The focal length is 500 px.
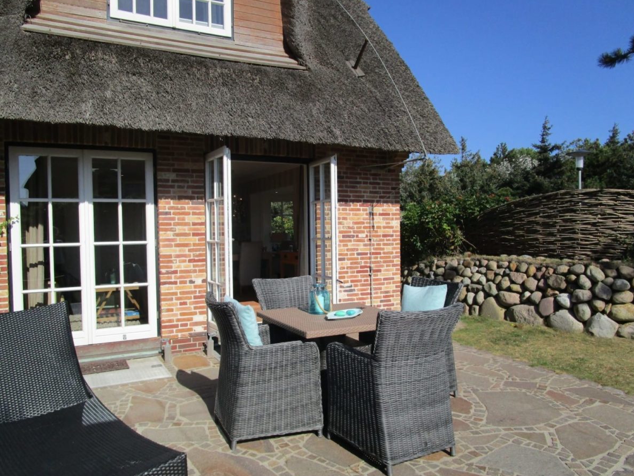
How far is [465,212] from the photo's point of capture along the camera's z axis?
31.4 ft

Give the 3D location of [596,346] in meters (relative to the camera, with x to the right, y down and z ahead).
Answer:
(3.32, 1.29, 6.00)

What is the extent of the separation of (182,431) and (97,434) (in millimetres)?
1139

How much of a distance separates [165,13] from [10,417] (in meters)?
4.63

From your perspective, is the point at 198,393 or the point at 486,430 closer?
the point at 486,430

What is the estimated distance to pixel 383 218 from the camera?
6.74 meters

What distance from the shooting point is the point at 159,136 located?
17.7ft

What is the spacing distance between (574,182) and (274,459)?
893 inches

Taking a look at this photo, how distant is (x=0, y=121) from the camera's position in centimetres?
474

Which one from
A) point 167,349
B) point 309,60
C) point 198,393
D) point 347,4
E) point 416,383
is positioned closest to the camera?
point 416,383

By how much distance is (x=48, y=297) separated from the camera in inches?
200

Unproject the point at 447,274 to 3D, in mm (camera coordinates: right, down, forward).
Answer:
(2313, 656, 8913)

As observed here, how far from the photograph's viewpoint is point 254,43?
6114 millimetres

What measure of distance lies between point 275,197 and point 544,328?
6335 mm

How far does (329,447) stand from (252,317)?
39.3 inches

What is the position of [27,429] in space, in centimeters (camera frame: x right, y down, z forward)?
(-149, 98, 253)

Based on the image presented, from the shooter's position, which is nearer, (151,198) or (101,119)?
(101,119)

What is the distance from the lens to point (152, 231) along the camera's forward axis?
5.46 m

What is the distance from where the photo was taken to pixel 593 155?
2397cm

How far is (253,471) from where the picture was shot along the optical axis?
294 cm

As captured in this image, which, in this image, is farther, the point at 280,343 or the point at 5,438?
the point at 280,343

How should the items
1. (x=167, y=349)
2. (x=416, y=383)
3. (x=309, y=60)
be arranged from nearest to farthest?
(x=416, y=383) < (x=167, y=349) < (x=309, y=60)

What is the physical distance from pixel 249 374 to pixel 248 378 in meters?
0.03
